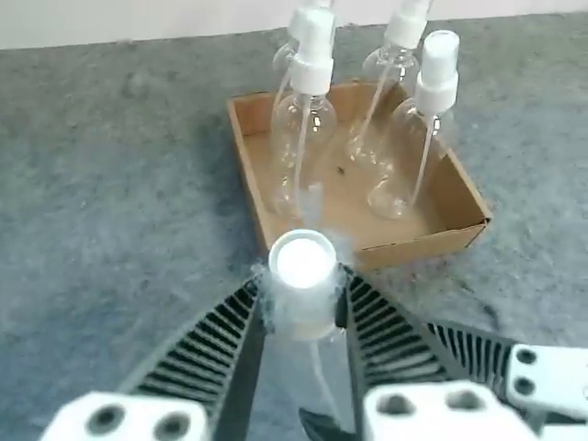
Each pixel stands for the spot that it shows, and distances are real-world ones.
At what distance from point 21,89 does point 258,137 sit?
204 millimetres

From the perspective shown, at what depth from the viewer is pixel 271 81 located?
1.245 feet

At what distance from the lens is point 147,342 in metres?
0.251

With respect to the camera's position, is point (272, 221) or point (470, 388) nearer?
point (470, 388)

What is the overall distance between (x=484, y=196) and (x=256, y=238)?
183 millimetres

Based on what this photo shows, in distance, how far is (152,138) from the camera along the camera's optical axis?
0.333 m

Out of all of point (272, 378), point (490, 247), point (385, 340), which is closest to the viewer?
point (385, 340)

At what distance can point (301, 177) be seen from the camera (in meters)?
0.323

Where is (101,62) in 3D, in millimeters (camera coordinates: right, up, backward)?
(-172, 142, -374)

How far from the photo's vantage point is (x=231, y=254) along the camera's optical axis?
0.285 metres

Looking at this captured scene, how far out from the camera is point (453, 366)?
0.284ft

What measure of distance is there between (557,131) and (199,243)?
0.327 m

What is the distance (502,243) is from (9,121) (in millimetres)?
391

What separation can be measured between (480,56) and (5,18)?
460mm

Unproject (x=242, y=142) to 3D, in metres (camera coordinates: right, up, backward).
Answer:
(-0.037, 0.056, -0.300)

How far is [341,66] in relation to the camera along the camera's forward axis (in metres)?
0.398

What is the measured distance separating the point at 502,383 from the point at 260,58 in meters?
0.345

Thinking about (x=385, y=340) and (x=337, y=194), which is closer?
(x=385, y=340)

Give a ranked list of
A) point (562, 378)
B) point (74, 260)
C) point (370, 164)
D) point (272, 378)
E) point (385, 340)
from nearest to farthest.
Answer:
point (385, 340)
point (562, 378)
point (272, 378)
point (74, 260)
point (370, 164)

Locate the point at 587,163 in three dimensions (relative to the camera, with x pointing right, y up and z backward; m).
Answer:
(0.251, 0.049, -0.355)

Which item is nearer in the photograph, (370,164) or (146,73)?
(370,164)

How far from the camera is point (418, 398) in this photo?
0.076 m

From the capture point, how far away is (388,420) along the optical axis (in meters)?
0.072
